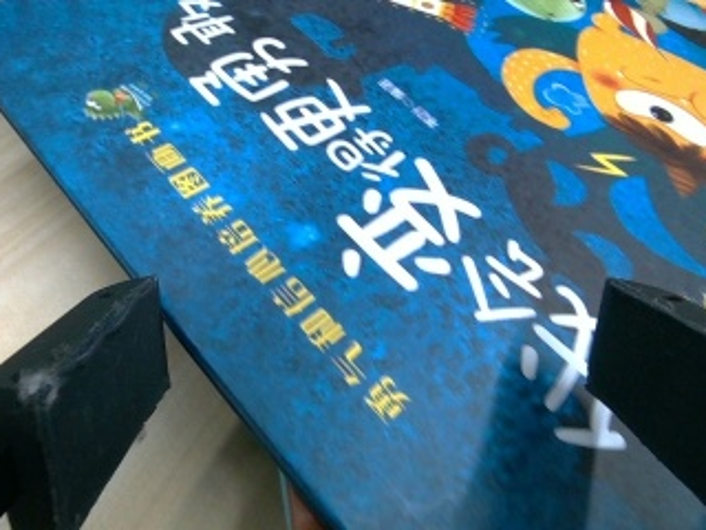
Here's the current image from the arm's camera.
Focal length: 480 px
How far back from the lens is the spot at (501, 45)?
About 17.8 cm from the camera.
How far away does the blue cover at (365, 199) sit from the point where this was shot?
The blue cover at (365, 199) sits about 11.8 cm away.
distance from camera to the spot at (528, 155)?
About 14.5 cm.
